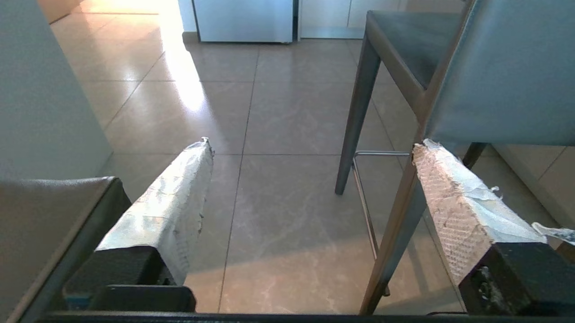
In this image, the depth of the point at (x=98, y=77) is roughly 1.5 metres.
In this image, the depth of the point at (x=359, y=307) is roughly 0.7 metres.
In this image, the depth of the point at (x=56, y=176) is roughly 0.8 metres.
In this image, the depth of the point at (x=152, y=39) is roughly 2.0 metres.
